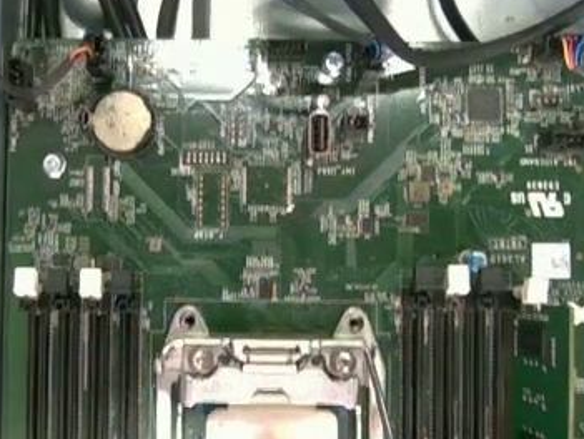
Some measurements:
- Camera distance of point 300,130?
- 22.7cm or so.
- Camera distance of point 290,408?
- 21.0cm or so.
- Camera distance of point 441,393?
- 21.9cm or so.
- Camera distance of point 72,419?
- 21.0cm or so.
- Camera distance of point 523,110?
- 23.4cm or so.
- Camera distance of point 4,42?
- 22.1cm or so.
